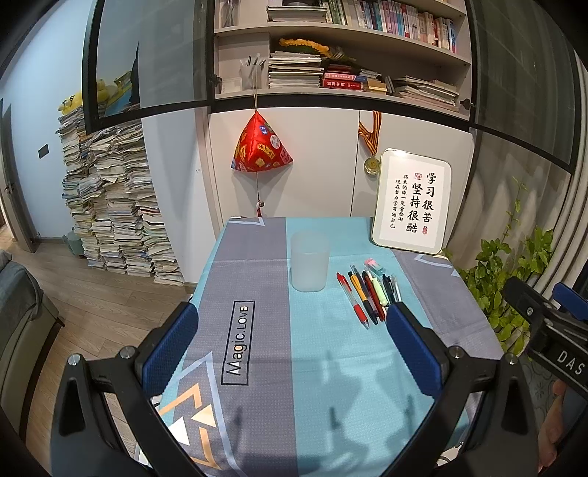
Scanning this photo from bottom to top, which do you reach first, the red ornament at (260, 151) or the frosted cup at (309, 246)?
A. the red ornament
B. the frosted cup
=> B.
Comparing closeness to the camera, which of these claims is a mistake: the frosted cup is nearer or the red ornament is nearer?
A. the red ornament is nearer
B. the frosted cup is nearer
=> A.
